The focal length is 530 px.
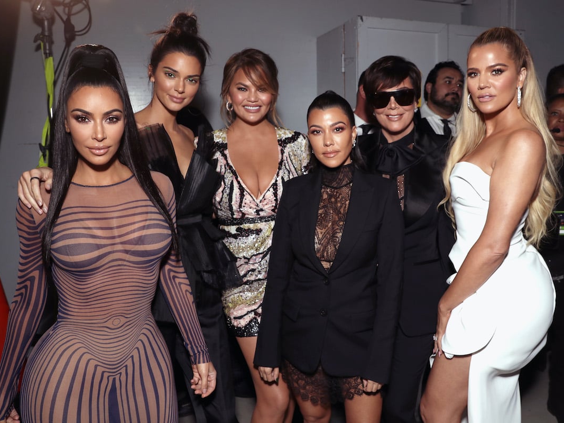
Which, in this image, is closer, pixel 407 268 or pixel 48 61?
pixel 407 268

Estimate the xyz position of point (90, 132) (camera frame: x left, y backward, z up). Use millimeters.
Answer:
(572, -1588, 235)

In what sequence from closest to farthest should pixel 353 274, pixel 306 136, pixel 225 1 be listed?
1. pixel 353 274
2. pixel 306 136
3. pixel 225 1

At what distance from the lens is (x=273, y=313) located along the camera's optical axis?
7.27ft

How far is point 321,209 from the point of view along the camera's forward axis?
2.20 m

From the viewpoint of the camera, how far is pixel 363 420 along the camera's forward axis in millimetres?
2103

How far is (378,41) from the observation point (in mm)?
4570

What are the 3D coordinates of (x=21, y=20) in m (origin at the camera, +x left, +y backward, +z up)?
(2.04, -4.18, 1.50)

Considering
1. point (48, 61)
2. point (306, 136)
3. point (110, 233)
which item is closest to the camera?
point (110, 233)

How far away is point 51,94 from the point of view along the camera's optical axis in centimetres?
377

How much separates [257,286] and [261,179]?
530mm

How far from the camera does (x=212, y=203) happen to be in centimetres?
262

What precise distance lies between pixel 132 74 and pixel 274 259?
9.50 feet

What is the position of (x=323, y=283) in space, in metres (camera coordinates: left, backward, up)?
(-0.17, -2.11, -0.29)

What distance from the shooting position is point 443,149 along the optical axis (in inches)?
97.4

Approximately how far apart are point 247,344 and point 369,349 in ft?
2.42

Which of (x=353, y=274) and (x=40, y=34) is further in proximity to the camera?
(x=40, y=34)

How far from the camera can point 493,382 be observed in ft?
6.31

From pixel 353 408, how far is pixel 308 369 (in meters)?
0.24

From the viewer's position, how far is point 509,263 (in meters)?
1.91

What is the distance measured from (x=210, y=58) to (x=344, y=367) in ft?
10.0

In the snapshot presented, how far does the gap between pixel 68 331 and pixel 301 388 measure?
1.00 meters

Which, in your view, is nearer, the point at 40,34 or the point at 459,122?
the point at 459,122
